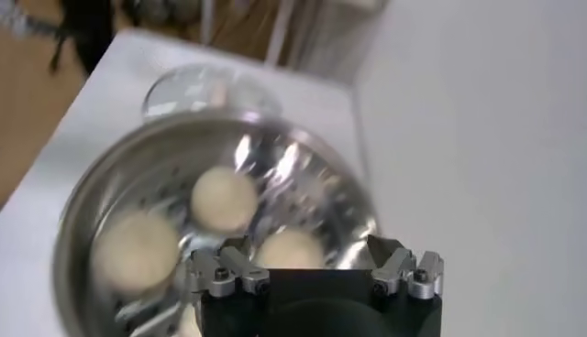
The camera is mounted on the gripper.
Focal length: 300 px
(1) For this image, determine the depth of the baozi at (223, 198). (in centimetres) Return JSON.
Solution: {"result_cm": 33.2}
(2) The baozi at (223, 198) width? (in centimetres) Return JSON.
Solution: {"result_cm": 7.6}
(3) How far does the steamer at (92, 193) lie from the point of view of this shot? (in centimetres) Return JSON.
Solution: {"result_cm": 27.3}
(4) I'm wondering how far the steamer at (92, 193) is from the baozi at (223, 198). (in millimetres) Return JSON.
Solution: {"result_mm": 122}
